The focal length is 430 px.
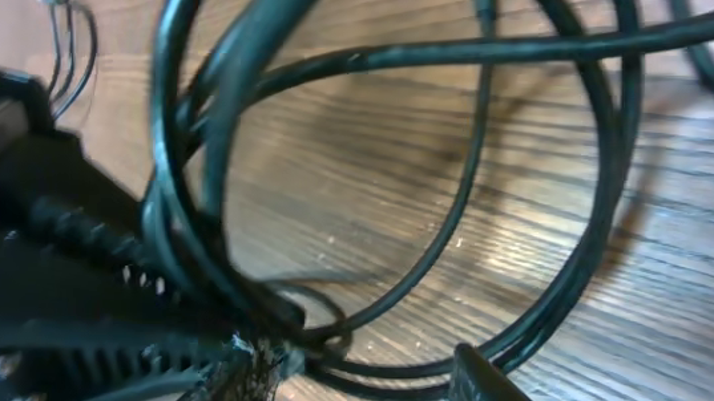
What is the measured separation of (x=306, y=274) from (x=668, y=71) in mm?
158

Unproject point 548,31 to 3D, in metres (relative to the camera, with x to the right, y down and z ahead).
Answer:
(0.058, -0.051, 0.129)

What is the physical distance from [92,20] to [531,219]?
481 millimetres

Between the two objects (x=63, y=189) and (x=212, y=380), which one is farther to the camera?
(x=63, y=189)

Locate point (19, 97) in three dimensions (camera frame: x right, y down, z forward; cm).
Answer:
(-9.4, -2.9, 12.0)

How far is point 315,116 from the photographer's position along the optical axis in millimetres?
202

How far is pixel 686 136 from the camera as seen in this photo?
0.10 metres

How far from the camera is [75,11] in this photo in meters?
0.48

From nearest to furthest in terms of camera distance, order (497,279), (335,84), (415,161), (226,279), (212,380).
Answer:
(212,380) < (226,279) < (497,279) < (415,161) < (335,84)

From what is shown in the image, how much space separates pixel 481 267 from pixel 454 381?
0.199 ft

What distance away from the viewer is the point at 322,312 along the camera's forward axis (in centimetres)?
19.9

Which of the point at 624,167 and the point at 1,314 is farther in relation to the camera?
the point at 624,167

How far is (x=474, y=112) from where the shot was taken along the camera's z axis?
14.6 cm

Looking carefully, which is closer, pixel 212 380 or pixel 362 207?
pixel 212 380

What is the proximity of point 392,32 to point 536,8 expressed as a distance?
0.06 metres

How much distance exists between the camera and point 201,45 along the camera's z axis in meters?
0.28

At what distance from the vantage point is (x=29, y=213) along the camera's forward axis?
0.10 metres

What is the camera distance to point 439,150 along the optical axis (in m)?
0.16

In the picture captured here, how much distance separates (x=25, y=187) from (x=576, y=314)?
5.68 inches

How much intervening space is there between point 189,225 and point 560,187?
4.03 inches

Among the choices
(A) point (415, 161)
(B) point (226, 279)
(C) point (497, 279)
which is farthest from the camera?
(A) point (415, 161)

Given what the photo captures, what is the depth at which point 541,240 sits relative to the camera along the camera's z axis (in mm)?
130

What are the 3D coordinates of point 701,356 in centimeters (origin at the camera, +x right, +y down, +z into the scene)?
(8.5, 3.9, 10.3)
